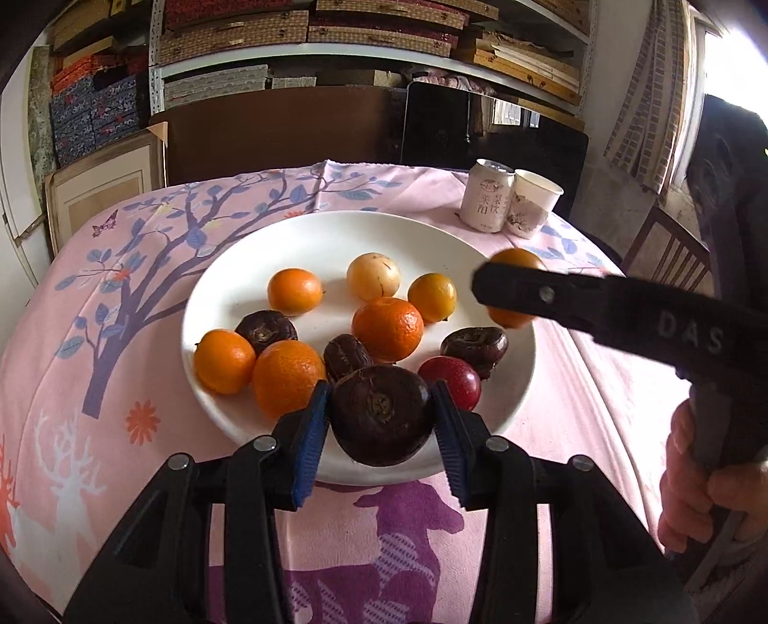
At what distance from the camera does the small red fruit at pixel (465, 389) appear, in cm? 15.1 cm
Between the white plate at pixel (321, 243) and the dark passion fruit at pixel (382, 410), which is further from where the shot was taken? the white plate
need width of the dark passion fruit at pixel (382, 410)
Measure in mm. 36 mm
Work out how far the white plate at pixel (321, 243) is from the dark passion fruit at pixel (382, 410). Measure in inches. 8.4 in
